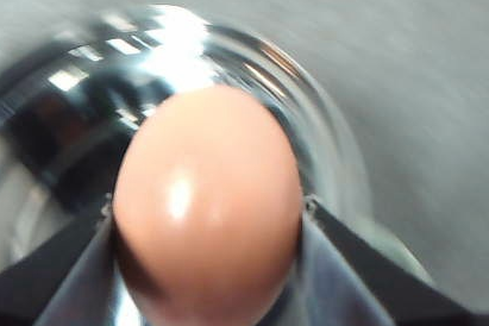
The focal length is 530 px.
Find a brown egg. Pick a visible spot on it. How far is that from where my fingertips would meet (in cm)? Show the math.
Where the fingertips would meet: at (212, 208), depth: about 13.4 cm
Brown egg: at (207, 196), depth: about 10.3 cm
Ahead = object depth - fingertip depth = 10.3 - 13.4 = -3.1 cm
Right of the fingertips: about -0.1 cm
Down from the fingertips: about -0.8 cm
Straight-line distance = sqrt(ahead^2 + right^2 + down^2) = sqrt((-3.1)^2 + (-0.1)^2 + (-0.8)^2) = 3.2 cm
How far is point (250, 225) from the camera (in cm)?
10.3
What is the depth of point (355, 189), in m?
0.261
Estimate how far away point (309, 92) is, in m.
0.280
